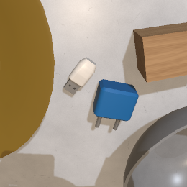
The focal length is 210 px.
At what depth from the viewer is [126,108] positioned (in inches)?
7.44

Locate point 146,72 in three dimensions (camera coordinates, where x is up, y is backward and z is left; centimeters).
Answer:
(1.7, -16.5, -4.3)

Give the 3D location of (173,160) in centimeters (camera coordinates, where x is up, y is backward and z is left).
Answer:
(-8.7, -25.3, -10.5)

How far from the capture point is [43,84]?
0.572 feet

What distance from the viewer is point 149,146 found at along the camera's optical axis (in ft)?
0.536

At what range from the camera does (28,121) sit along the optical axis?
192 mm

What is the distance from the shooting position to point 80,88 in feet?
0.666

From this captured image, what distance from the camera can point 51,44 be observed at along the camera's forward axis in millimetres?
156

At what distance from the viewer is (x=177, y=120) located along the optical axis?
0.534ft

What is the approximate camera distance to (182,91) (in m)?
0.211

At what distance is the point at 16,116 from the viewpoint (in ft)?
0.641

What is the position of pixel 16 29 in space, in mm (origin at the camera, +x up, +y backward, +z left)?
(53, -160, 63)
